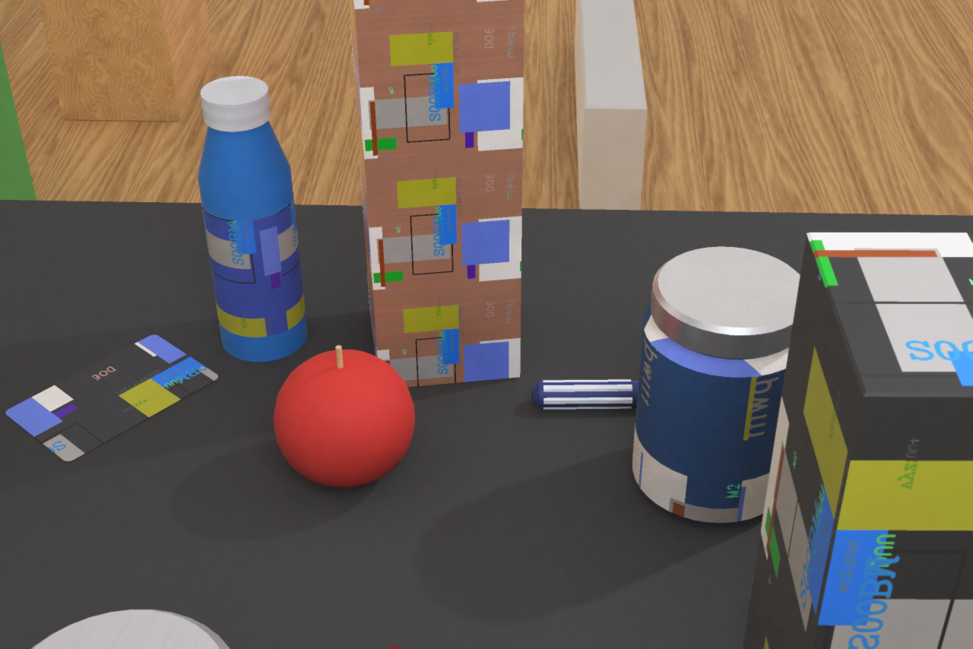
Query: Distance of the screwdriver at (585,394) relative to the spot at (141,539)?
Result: 20.8 centimetres.
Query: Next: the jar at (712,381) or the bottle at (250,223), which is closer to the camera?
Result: The jar.
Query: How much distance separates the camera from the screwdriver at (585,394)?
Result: 62.3 centimetres.
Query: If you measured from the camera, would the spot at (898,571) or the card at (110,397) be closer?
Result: The spot at (898,571).
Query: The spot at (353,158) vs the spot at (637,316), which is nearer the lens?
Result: The spot at (637,316).
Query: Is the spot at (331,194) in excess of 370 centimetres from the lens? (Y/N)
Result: N.
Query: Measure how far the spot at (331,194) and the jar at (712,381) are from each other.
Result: 207.2 centimetres.
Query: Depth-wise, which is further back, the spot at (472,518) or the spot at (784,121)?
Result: The spot at (784,121).
